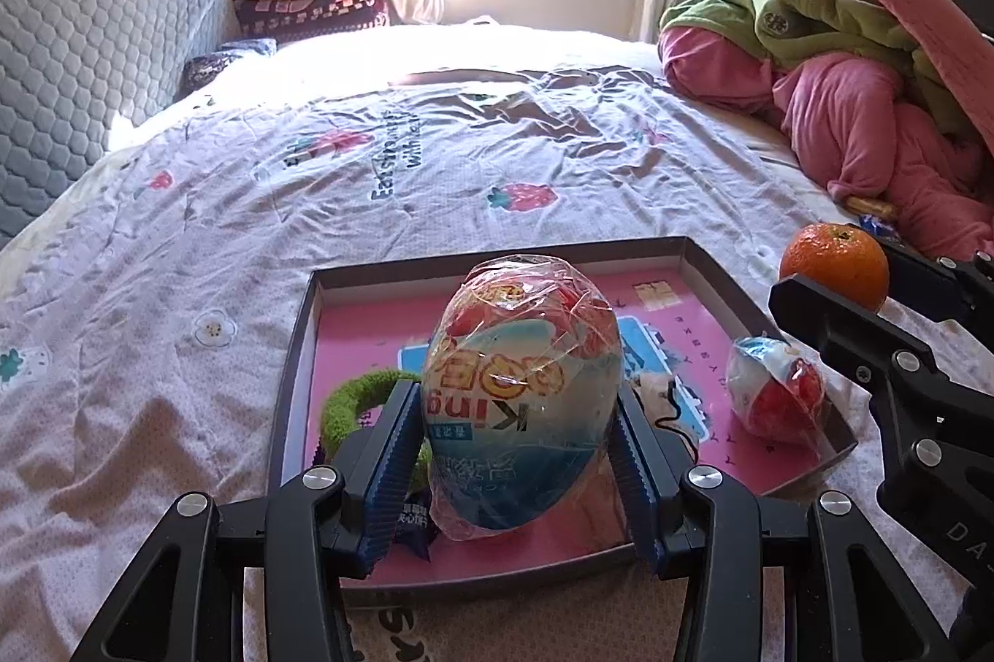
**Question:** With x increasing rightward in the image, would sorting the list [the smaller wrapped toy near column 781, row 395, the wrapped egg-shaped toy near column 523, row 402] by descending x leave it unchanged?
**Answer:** yes

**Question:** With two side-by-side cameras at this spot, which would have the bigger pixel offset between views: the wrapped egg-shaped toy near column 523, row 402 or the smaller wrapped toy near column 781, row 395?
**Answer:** the wrapped egg-shaped toy

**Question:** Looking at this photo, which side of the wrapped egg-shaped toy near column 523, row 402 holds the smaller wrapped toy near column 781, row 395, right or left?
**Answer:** right

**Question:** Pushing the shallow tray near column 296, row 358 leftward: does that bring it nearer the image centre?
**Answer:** no

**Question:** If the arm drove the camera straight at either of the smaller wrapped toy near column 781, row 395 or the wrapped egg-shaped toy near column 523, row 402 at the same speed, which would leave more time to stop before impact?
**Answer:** the smaller wrapped toy

